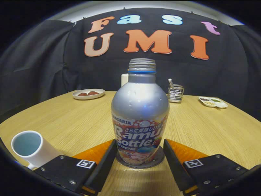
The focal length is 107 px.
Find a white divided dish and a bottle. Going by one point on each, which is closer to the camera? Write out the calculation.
White divided dish: at (213, 102), depth ≈ 44.8 cm
Bottle: at (140, 120), depth ≈ 9.6 cm
Depths: 9.6 < 44.8
Answer: bottle
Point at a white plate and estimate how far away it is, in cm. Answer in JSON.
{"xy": [88, 94], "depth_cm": 57.2}
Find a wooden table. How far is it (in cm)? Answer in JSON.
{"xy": [219, 130], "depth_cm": 24.4}
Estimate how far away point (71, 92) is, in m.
0.710
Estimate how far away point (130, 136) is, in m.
0.105
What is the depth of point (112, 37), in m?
0.645
